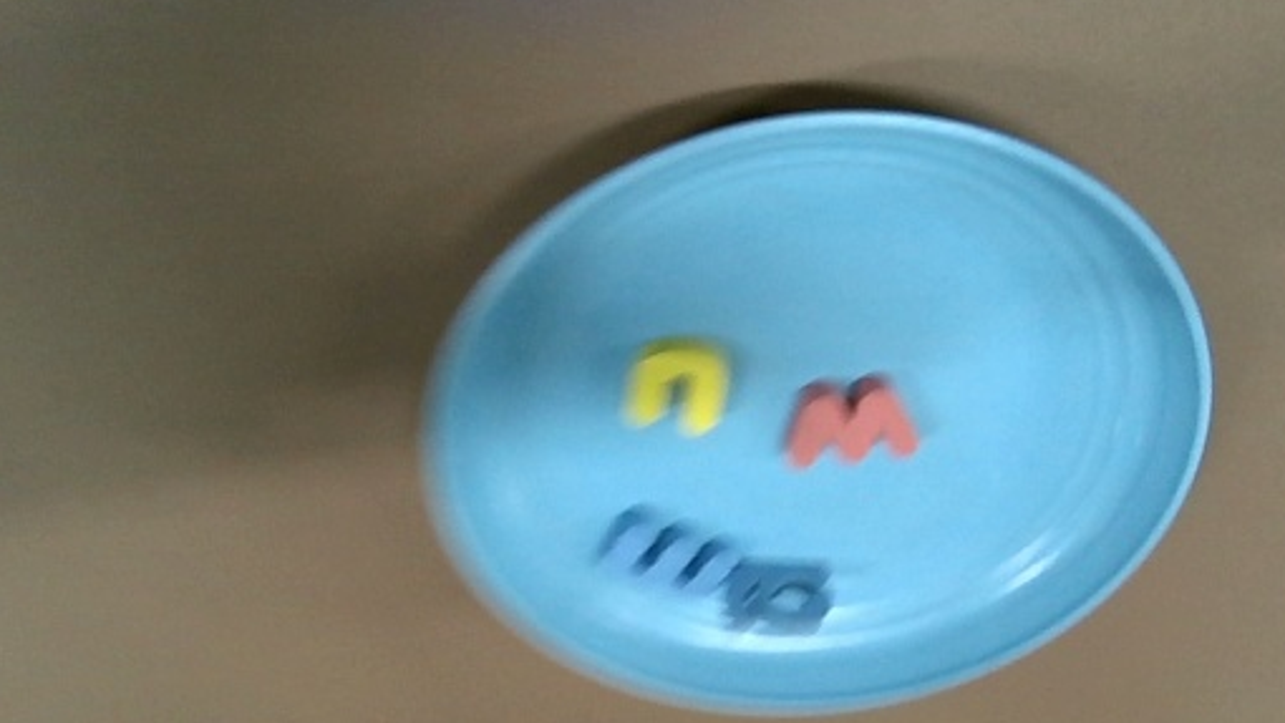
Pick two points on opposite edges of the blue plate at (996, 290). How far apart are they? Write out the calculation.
Actual size ≈ 19.2 cm
Edges: (427, 413), (1210, 413)
Size in pixels = 1210 - 427 = 783 px
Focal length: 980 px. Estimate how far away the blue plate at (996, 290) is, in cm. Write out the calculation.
Distance from the camera = focal length * actual size / size in pixels = 980 * 19.2 / 783 = 24.0 cm
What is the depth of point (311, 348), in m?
0.25
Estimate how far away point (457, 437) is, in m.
0.24
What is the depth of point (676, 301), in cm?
24.1
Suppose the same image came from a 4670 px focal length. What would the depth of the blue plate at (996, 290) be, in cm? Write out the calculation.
Distance from the camera = focal length * actual size / size in pixels = 4670 * 19.2 / 783 = 114.5 cm
